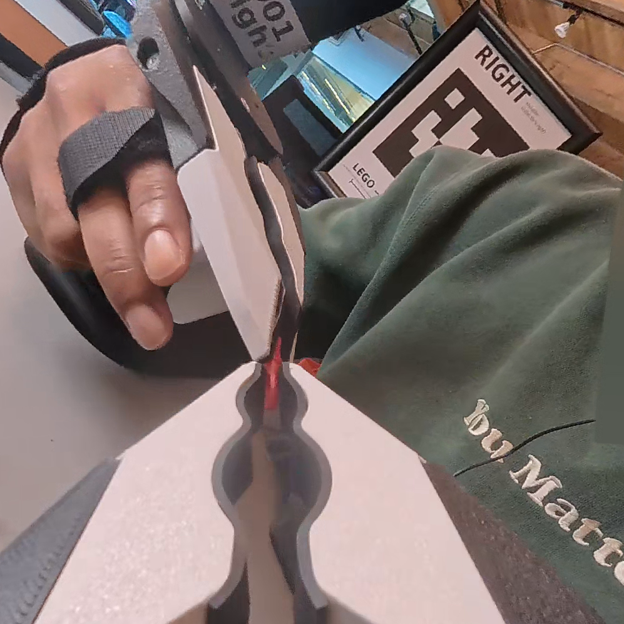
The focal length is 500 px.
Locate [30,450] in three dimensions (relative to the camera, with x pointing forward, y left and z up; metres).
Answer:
(0.190, 0.116, -0.058)

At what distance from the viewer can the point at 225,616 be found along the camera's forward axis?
62 mm

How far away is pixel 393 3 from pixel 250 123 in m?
0.072

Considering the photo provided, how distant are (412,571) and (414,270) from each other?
29.7 centimetres

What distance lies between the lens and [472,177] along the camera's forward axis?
0.339 meters

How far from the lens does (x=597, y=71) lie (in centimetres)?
514.8

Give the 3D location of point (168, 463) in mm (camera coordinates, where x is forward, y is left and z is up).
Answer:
(89, 27, -29)

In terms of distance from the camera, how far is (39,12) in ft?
1.904

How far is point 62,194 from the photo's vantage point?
196 mm

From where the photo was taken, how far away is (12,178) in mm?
212

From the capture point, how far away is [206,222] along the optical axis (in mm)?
160

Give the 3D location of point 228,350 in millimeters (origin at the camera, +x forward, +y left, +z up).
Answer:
(388, 67, -35)

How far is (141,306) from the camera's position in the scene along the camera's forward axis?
16.7 centimetres

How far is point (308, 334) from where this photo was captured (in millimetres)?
417
